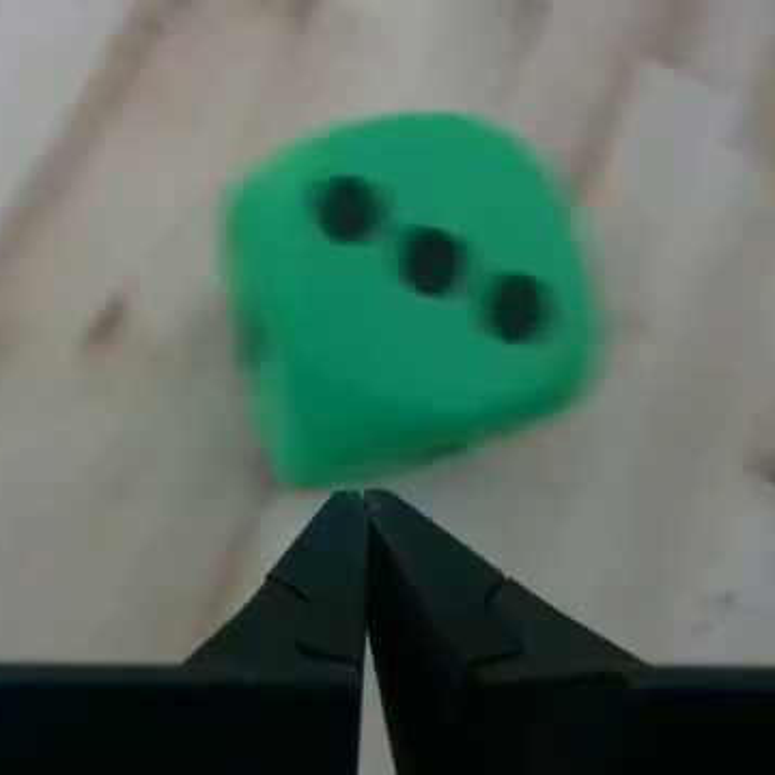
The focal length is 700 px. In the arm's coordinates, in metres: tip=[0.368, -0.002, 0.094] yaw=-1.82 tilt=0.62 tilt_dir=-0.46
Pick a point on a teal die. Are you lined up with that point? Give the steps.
Teal die: pixel (412, 300)
Going straight down, the gripper lands at: (284, 544)
Gap right in the picture ~ 0.017 m
Gap up in the picture ~ 0.048 m
Picture right, in the arm's axes = (cos(yaw), sin(yaw)) = (cos(-1.82), sin(-1.82)) = (-0.247, -0.969)
Picture up, in the arm's axes = (-sin(yaw), cos(yaw)) = (0.969, -0.247)
Move = gap right * picture right + gap up * picture up = 0.017 * (-0.247, -0.969) + 0.048 * (0.969, -0.247) = (0.042, -0.028) m
Goal = tip + move = (0.368, -0.002) + (0.042, -0.028) = (0.410, -0.030) m
Length of the move = sqrt(0.042**2 + (-0.028)**2) = 0.050 m
Lined up (within 0.02 m)? 0.050 >= 0.02, so no
